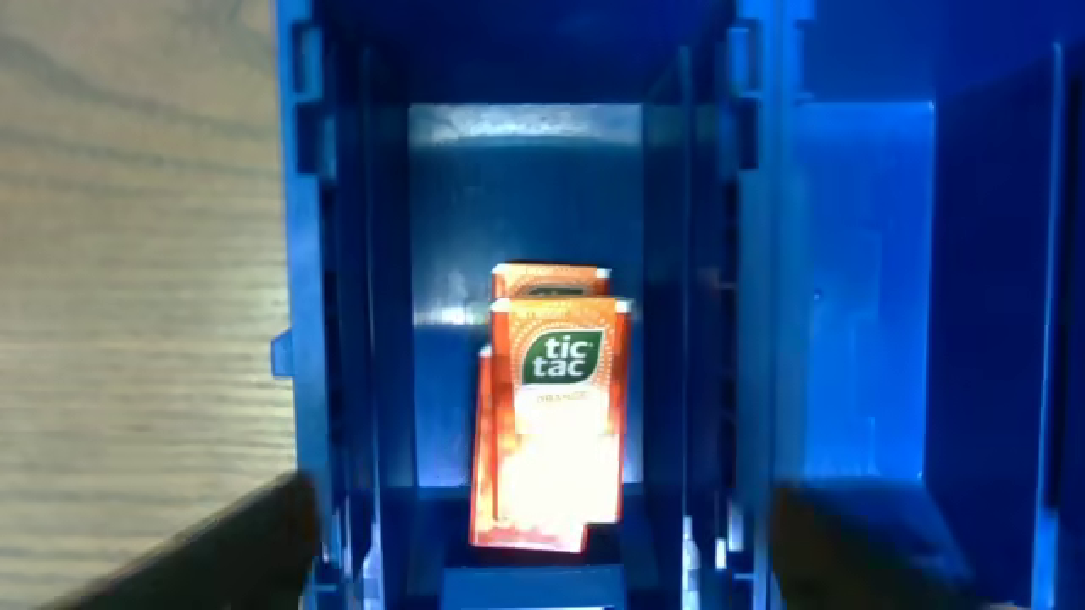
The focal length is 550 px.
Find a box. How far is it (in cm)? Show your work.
Pixel: (543, 519)
Edge pixels: (561, 299), (561, 517)
Size in pixels = 517 − 299 = 218 px
Physical size ≈ 6.4 cm
Depth = focal length × physical size ÷ size in pixels = 550 × 6.4 ÷ 218 = 16.1 cm
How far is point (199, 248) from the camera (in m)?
0.193
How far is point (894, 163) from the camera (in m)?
0.198
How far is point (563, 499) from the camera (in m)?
0.157
